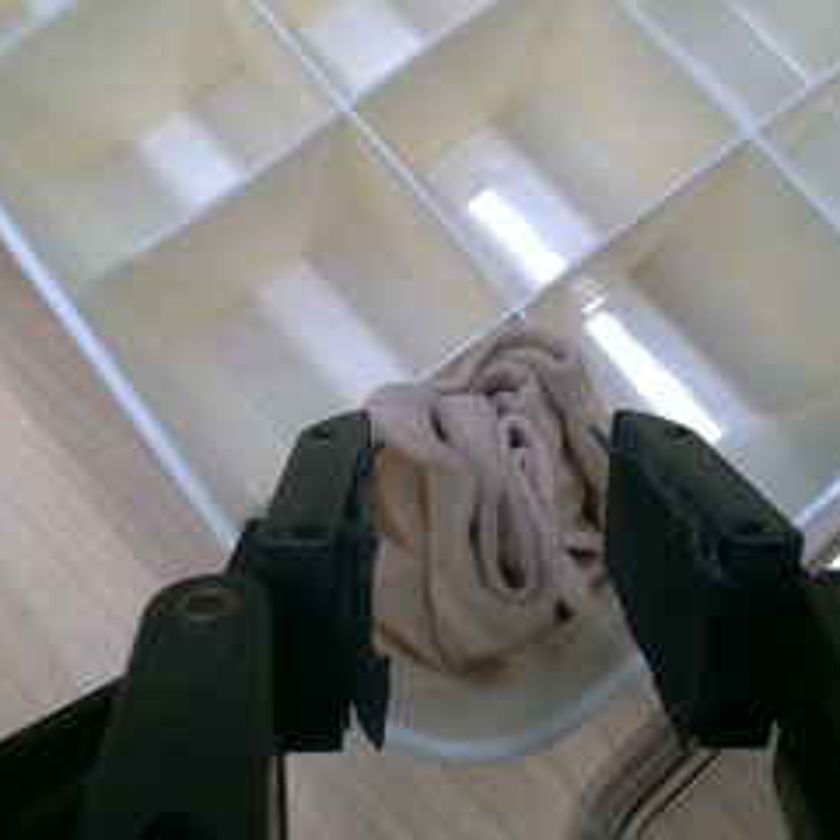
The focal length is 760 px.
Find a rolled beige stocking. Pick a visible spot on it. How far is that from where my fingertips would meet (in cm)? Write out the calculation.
Where the fingertips would meet: pixel (485, 464), depth: about 11.2 cm
Rolled beige stocking: pixel (491, 509), depth: about 12.9 cm
Forward = object depth - fingertip depth = 12.9 - 11.2 = 1.7 cm
Right of the fingertips: about 0.2 cm
Down from the fingertips: about 0.9 cm
Total distance = sqrt(forward^2 + right^2 + down^2) = sqrt(1.7^2 + 0.2^2 + 0.9^2) = 1.9 cm
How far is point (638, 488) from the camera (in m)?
0.088
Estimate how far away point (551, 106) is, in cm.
21.1
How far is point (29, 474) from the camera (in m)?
0.196
